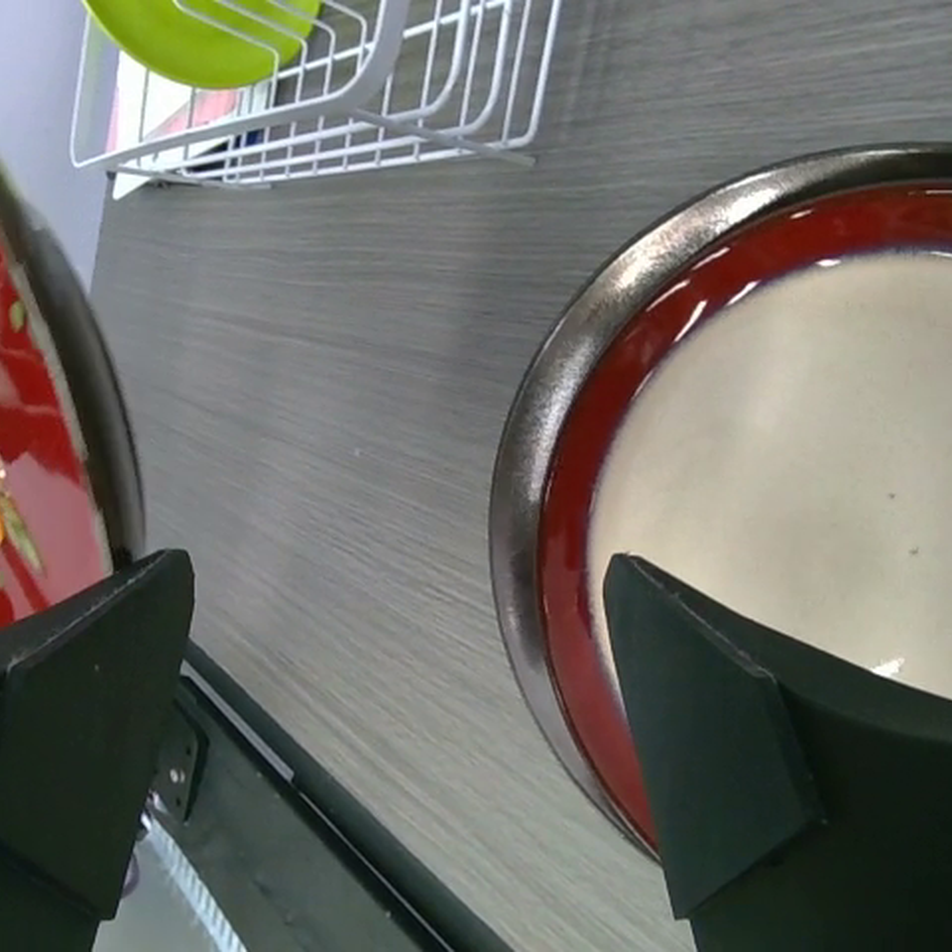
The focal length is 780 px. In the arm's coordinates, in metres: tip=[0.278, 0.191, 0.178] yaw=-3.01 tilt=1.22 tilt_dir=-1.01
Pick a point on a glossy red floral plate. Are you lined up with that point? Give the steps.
Glossy red floral plate: pixel (18, 467)
Spot straight below the gripper: (734, 580)
Error right in the image ~ -0.093 m
Error up in the image ~ 0.026 m
Image right, in the arm's axes = (cos(yaw), sin(yaw)) = (cos(-3.01), sin(-3.01)) = (-0.991, -0.131)
Image up, in the arm's axes = (-sin(yaw), cos(yaw)) = (0.131, -0.991)
Move = error right * image right + error up * image up = -0.093 * (-0.991, -0.131) + 0.026 * (0.131, -0.991) = (0.096, -0.014) m
Goal = tip + move = (0.278, 0.191) + (0.096, -0.014) = (0.374, 0.177) m
Distance to move = sqrt(0.096**2 + (-0.014)**2) = 0.097 m
Lined up (within 0.02 m)? 0.097 >= 0.02, so no
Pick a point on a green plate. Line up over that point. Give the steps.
Green plate: pixel (163, 38)
Spot straight below the gripper: (734, 580)
Error right in the image ~ -0.277 m
Error up in the image ~ 0.308 m
Image right, in the arm's axes = (cos(yaw), sin(yaw)) = (cos(-3.01), sin(-3.01)) = (-0.991, -0.131)
Image up, in the arm's axes = (-sin(yaw), cos(yaw)) = (0.131, -0.991)
Move = error right * image right + error up * image up = -0.277 * (-0.991, -0.131) + 0.308 * (0.131, -0.991) = (0.315, -0.269) m
Goal = tip + move = (0.278, 0.191) + (0.315, -0.269) = (0.593, -0.078) m
Distance to move = sqrt(0.315**2 + (-0.269)**2) = 0.414 m
Already lined up (within 0.02 m)? 0.414 >= 0.02, so no
